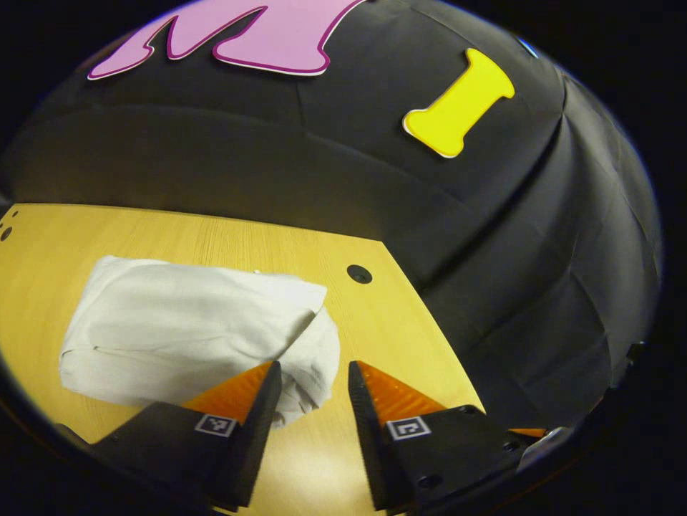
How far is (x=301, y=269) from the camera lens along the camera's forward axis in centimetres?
37.9

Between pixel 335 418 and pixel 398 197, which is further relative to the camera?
pixel 398 197

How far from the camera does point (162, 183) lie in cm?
27.1

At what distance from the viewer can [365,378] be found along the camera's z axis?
0.11 meters

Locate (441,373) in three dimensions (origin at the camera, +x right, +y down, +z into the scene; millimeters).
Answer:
(164, 209, 305)

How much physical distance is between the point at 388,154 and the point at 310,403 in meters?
0.41

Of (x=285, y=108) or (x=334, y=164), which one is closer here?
(x=285, y=108)

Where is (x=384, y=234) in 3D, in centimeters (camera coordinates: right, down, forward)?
(9.9, -6.3, 54.1)

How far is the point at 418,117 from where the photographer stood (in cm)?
28.9

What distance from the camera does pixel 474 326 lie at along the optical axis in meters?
0.64

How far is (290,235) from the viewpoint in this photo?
44.5 centimetres

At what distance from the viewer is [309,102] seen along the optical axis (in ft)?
0.78

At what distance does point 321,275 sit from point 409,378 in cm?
23.7

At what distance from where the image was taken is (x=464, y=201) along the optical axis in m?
0.49

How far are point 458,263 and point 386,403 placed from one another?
67.2cm

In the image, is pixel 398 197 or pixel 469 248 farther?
pixel 469 248

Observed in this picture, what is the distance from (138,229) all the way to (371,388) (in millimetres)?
431

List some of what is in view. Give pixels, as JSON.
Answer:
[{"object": "white trousers", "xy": [190, 333]}, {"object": "wooden table", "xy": [40, 236]}]
